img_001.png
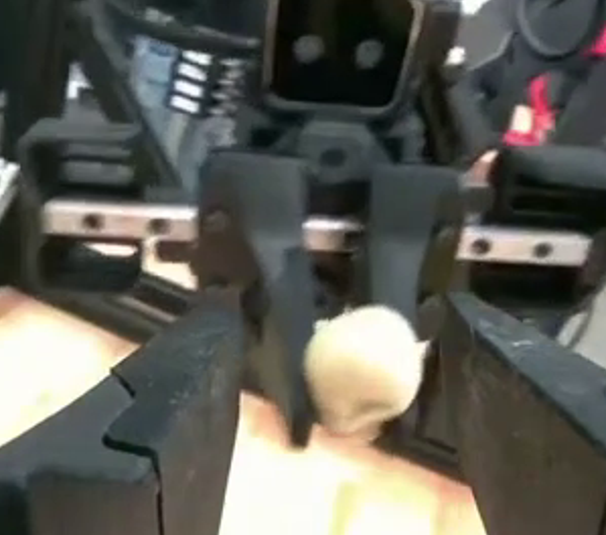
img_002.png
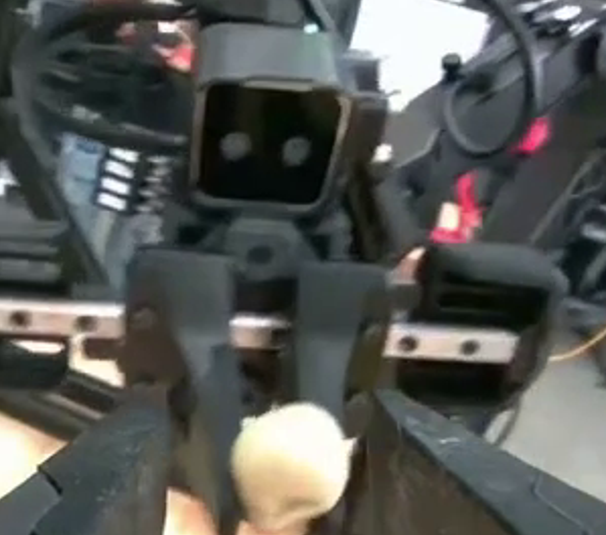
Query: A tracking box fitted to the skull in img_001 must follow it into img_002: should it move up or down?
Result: down
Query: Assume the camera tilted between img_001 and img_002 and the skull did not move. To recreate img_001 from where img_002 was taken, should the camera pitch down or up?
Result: down
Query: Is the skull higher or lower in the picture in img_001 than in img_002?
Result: higher
